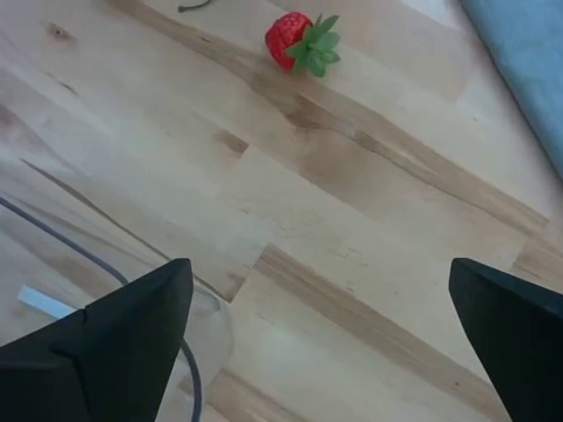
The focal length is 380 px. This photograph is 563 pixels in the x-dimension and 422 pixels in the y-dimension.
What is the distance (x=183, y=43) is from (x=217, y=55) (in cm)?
2.5

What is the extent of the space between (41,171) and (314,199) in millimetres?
178

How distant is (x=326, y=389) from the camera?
220 millimetres

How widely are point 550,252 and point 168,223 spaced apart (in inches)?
9.05

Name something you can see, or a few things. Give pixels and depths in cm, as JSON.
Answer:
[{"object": "strawberry", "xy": [298, 42], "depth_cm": 21.7}]

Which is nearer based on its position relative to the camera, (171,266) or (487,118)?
(171,266)

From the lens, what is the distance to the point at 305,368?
0.222 m

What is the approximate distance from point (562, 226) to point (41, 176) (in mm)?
325

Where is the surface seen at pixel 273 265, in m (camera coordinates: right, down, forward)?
(-0.004, 0.033, 0.231)

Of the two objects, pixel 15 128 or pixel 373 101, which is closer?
pixel 373 101

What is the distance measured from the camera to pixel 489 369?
90 mm

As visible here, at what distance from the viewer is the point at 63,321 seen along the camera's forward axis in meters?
0.070

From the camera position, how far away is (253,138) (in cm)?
24.2

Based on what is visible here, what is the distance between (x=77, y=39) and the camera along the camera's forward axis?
10.30 inches

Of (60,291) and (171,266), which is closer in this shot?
(171,266)

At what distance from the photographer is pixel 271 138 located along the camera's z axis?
0.789 feet

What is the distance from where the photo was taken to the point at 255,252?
0.765 ft

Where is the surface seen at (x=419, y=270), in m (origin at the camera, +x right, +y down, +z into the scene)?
(0.082, 0.035, 0.223)
